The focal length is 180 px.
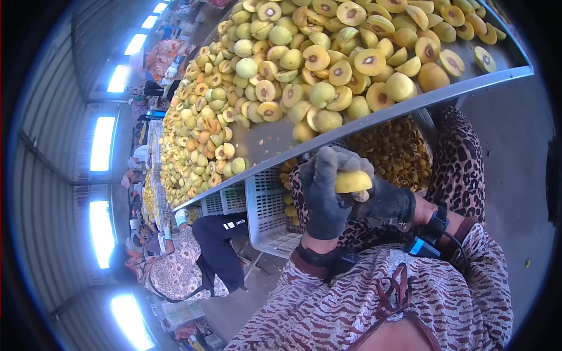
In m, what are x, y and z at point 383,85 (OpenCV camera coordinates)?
(0.192, -0.191, 0.283)

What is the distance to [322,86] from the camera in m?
0.342

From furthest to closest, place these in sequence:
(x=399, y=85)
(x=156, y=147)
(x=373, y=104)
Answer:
(x=156, y=147)
(x=373, y=104)
(x=399, y=85)

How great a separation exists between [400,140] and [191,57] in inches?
67.58

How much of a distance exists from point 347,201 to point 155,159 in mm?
1823

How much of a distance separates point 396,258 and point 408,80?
31.9 centimetres

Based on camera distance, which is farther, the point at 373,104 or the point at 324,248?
the point at 373,104

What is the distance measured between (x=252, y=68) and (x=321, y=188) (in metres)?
0.418

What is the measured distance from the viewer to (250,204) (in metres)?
0.831

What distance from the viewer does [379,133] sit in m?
0.639

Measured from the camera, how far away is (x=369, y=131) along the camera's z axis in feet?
2.195

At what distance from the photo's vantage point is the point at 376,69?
0.262 m

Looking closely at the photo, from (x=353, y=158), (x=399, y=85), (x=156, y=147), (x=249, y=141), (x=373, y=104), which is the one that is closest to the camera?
(x=353, y=158)

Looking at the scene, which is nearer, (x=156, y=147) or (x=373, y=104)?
(x=373, y=104)

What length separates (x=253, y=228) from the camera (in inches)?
32.78

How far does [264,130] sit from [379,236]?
1.494 feet

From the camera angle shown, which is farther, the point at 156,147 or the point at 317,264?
the point at 156,147

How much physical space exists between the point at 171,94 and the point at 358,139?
183.4 cm

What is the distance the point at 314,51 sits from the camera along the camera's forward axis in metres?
0.325

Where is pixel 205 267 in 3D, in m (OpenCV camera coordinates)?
(-0.419, 0.448, 0.785)

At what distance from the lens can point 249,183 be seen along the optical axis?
2.712ft

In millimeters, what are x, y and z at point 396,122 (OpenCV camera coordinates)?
(432, -232, 585)

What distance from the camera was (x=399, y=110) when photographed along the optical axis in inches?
10.23
